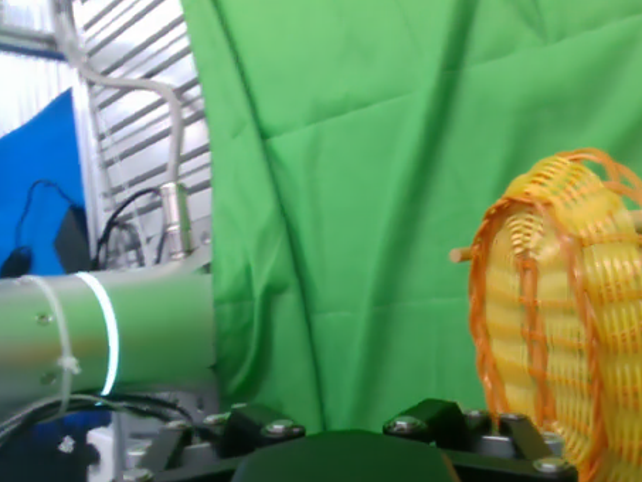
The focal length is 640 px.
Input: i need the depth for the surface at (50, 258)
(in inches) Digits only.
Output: 45.6
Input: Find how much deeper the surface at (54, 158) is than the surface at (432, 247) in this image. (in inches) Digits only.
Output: 23.7
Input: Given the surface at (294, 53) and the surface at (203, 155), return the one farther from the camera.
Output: surface at (203, 155)
